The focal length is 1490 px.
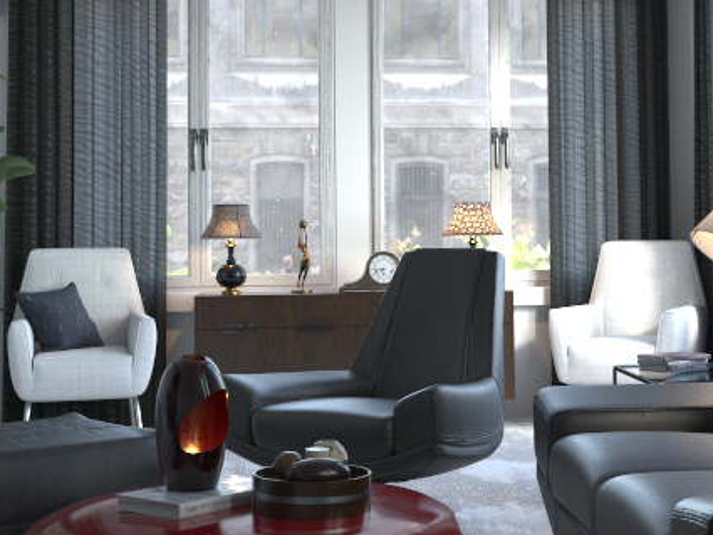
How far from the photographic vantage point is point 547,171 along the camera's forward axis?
23.3 ft

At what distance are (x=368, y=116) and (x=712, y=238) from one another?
2676mm

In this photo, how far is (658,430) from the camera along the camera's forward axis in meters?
3.89

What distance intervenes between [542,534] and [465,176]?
305 cm

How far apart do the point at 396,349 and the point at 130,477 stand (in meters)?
1.25

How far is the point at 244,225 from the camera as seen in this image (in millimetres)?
6608

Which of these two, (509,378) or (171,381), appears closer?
(171,381)

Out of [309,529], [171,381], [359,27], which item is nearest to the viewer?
[309,529]

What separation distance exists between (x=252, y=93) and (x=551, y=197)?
1.49 meters

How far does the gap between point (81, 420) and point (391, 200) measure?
316 centimetres

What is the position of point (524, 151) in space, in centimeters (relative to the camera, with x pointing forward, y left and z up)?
(710, -81, 56)

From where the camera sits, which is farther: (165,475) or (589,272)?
(589,272)

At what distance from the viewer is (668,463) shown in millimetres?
3315

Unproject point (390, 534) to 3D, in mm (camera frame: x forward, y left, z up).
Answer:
(2913, -67, -513)

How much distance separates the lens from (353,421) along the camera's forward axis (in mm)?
4248

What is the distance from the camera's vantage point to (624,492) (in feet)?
9.77

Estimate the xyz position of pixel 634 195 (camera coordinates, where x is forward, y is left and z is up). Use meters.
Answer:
(6.95, -1.32, 0.34)

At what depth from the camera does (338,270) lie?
7061 mm

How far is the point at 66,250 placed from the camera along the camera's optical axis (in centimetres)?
673

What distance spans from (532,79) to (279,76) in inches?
47.7

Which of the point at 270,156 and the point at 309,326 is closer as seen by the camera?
the point at 309,326

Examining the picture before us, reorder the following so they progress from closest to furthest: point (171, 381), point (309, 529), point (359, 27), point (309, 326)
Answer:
point (309, 529) < point (171, 381) < point (309, 326) < point (359, 27)

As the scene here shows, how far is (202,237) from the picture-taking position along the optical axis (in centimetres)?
663
